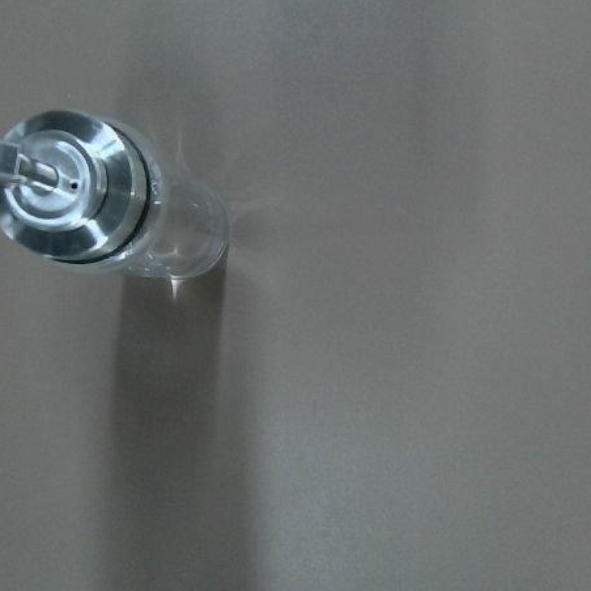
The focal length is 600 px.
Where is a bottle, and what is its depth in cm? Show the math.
Position in the image: (85, 191)
Opposite edges: (70, 267), (107, 119)
Size in pixels = √((107 − 70)² + (267 − 119)²) = 153 px
True size ≈ 5.4 cm
Depth = focal length × true size ÷ size in pixels = 600 × 5.4 ÷ 153 = 21.2 cm
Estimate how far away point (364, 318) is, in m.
0.365
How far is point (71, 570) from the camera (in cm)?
37.2
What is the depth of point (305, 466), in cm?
36.6
